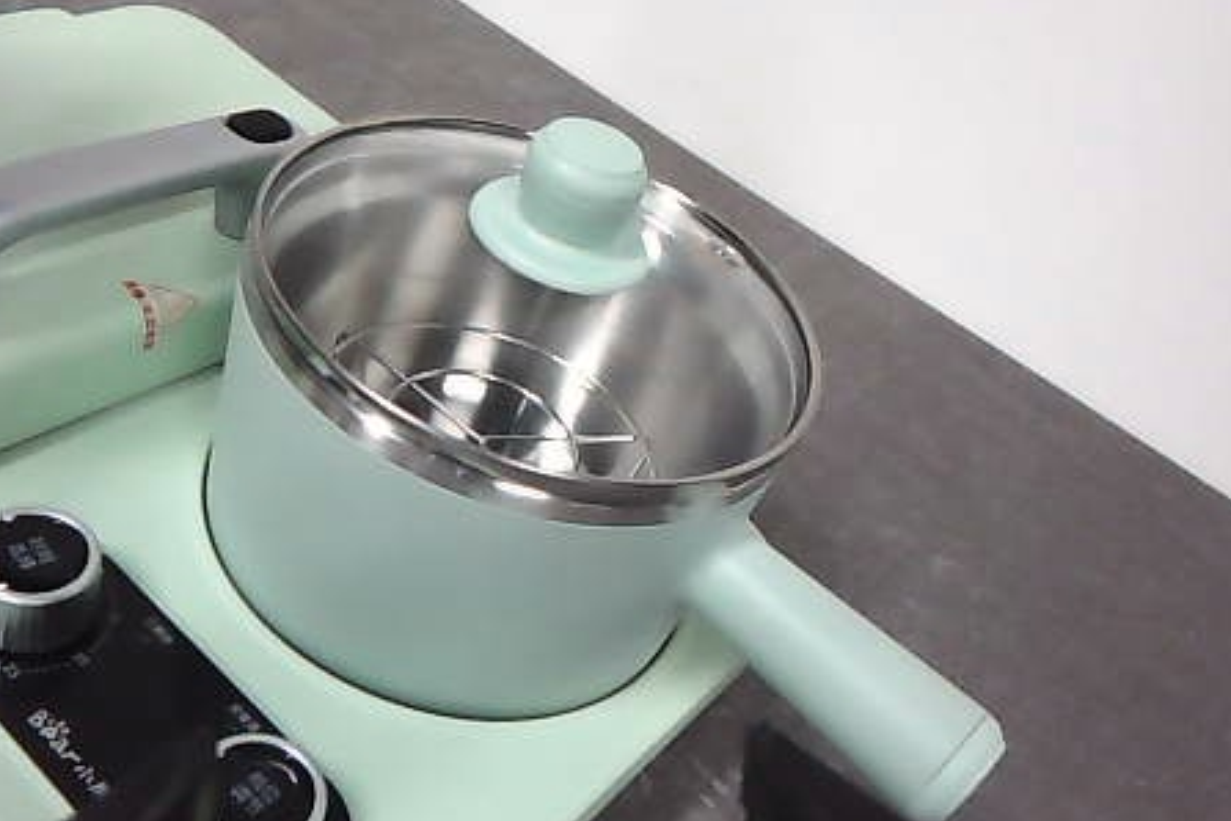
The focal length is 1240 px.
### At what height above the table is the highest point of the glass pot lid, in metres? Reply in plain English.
Its top is 0.186 m up.

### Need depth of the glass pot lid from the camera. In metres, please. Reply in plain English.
Roughly 0.368 m.

